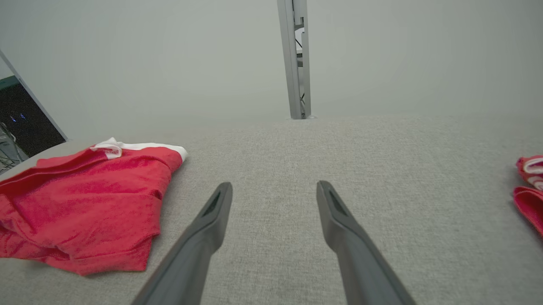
viewer distance to pixel 422,20 = 44.7 centimeters
viewer distance to pixel 254,16 = 51.2 centimeters
viewer distance to pixel 291,10 = 49.8 centimeters
viewer distance to pixel 453,211 = 17.5 centimeters
viewer distance to pixel 192,84 = 64.1 centimeters
